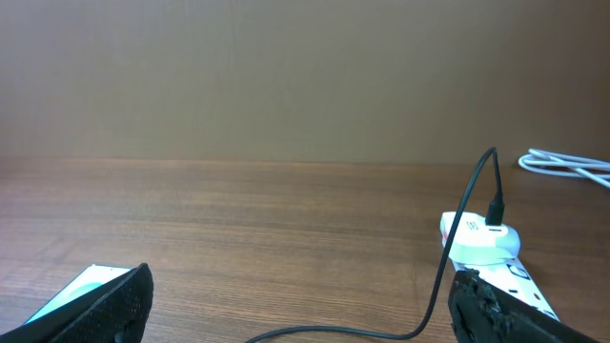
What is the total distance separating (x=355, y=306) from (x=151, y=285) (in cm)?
26.2

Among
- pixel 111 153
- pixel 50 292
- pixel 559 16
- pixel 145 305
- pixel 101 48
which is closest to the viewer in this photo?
pixel 145 305

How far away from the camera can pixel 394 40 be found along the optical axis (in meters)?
0.535

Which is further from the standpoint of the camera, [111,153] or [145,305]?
[111,153]

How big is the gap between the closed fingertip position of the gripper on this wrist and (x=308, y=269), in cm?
28.3

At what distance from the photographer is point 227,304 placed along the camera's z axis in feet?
1.062

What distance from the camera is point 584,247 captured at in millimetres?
382

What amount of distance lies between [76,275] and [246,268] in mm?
206

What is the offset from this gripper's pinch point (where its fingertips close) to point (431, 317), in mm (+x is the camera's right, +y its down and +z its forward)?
(126, 108, 204)

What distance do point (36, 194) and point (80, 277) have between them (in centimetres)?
32.6

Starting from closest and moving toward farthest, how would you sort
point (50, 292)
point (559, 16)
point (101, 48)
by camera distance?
point (50, 292) < point (559, 16) < point (101, 48)

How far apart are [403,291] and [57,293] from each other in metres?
0.386

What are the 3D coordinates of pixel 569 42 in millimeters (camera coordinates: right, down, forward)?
(438, -210, 502)

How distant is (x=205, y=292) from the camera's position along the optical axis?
33.9cm

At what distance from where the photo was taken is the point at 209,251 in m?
0.405

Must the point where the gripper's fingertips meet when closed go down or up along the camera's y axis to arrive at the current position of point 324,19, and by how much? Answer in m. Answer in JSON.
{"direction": "up", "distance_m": 0.297}

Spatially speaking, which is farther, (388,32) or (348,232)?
(388,32)

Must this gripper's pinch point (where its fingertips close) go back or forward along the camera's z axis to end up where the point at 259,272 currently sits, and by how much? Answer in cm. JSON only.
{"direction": "forward", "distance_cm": 27.0}

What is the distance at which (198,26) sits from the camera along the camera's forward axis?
0.566 m

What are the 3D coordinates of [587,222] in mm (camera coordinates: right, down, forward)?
(397, 72, 426)

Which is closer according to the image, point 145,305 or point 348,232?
point 145,305

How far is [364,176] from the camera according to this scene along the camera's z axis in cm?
58.2

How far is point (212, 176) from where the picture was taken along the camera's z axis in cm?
61.0

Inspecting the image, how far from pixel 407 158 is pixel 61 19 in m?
0.732

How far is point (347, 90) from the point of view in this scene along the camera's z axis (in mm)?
583

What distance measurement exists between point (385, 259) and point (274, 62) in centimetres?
40.0

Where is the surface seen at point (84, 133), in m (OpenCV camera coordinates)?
(-0.499, -0.085, 0.704)
